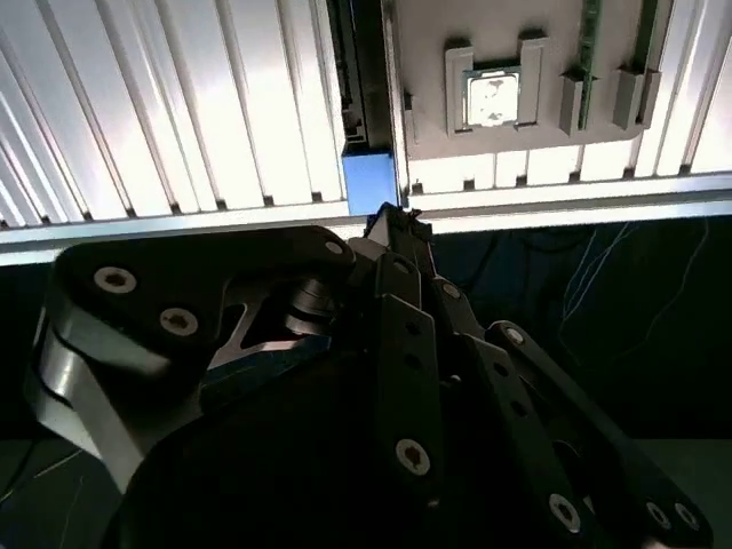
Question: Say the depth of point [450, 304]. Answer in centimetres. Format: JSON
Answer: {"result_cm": 12.1}

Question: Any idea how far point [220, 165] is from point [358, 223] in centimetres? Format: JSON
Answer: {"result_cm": 11.7}

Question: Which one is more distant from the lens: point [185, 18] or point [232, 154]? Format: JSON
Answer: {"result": "point [232, 154]"}

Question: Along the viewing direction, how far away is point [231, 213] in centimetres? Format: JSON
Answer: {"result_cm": 37.1}

